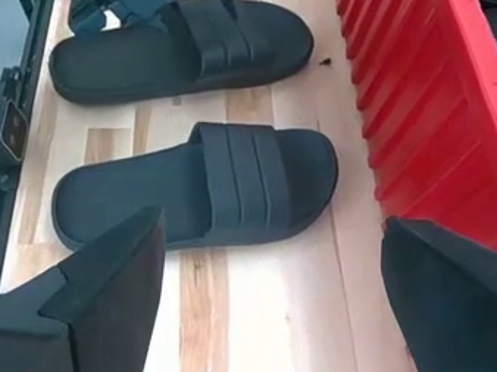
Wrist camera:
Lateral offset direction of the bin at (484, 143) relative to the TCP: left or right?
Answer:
I'm going with right.
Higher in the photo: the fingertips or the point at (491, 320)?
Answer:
In the photo, the fingertips appear higher than the point at (491, 320).
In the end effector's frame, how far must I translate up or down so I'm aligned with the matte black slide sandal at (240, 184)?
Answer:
Move 10.2 cm down.
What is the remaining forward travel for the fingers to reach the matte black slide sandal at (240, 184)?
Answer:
That'd be 23.0 cm.
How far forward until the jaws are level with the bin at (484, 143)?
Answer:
Close to 12.5 cm.
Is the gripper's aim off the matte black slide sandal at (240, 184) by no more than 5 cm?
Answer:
No
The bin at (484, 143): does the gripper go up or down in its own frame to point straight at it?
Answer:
You'd move down.
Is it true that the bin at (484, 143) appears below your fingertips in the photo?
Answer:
No.
